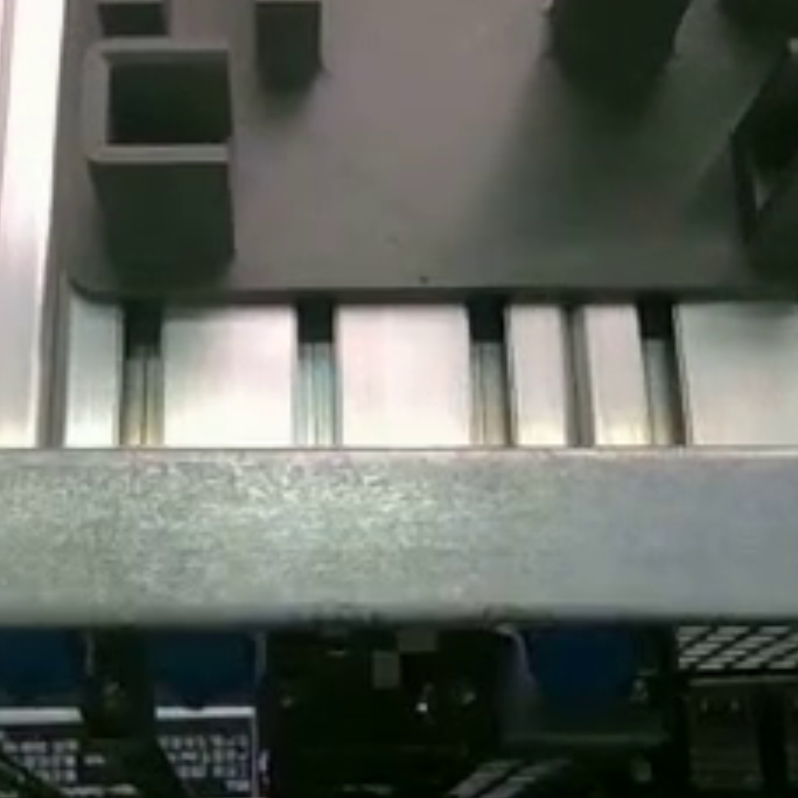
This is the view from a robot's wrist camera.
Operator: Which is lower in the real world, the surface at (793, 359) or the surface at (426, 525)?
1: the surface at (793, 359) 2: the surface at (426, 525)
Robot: 1
